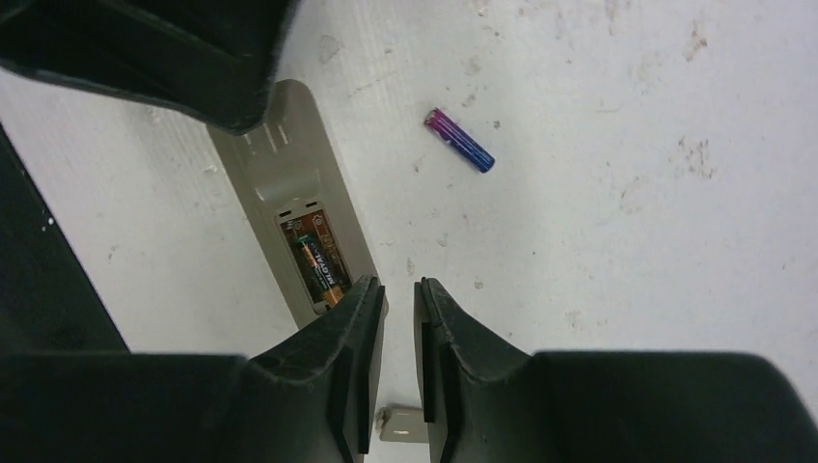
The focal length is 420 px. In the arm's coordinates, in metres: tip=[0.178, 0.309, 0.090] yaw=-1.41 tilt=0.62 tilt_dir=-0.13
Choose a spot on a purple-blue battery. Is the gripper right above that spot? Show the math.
Purple-blue battery: pixel (438, 122)
Spot straight below the gripper: (369, 222)
Gap right in the image ≈ 0.035 m
Gap up in the image ≈ 0.052 m
Image right, in the arm's axes = (cos(yaw), sin(yaw)) = (cos(-1.41), sin(-1.41)) = (0.160, -0.987)
Image up, in the arm's axes = (-sin(yaw), cos(yaw)) = (0.987, 0.160)
Move = gap right × image right + gap up × image up = 0.035 × (0.160, -0.987) + 0.052 × (0.987, 0.160) = (0.057, -0.026) m
Target = tip + move = (0.178, 0.309) + (0.057, -0.026) = (0.235, 0.283) m
Distance to move = √(0.057² + (-0.026)²) = 0.063 m
Lined up (within 0.02 m)? 0.063 ≥ 0.02, so no
